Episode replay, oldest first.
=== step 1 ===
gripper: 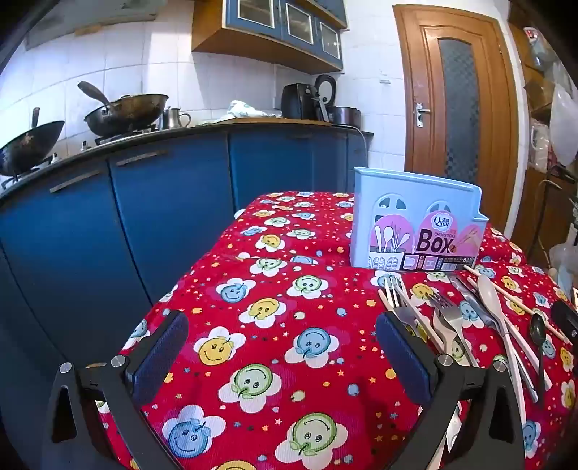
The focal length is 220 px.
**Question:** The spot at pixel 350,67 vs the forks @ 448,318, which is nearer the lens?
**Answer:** Closer: the forks @ 448,318

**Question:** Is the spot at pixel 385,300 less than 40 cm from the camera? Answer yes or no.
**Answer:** Yes.

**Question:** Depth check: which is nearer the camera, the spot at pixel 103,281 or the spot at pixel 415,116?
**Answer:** I'd say the spot at pixel 103,281.

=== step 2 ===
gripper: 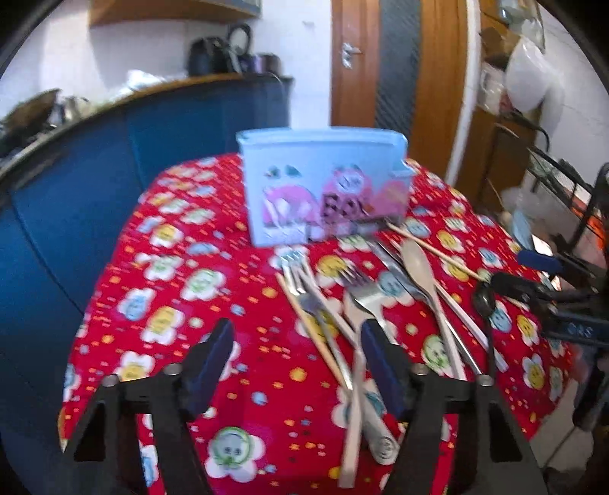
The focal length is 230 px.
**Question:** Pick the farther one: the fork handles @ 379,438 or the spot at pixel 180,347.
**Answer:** That would be the spot at pixel 180,347.

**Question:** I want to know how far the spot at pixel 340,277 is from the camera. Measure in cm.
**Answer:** Close to 20.5 cm.

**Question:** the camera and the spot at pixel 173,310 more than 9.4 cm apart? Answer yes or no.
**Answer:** Yes.

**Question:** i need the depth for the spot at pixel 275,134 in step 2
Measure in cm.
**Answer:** Approximately 22.5 cm.

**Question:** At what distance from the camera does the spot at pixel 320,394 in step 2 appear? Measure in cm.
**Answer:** I'd estimate 13.5 cm.

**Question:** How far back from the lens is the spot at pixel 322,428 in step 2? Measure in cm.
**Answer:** Roughly 11.7 cm.

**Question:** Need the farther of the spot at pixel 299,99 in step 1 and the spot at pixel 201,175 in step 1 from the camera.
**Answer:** The more distant is the spot at pixel 299,99 in step 1.

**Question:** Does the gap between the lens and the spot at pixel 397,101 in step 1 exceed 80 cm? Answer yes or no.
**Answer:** Yes.

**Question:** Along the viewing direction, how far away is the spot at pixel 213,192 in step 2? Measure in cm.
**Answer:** 33.5 cm or so.

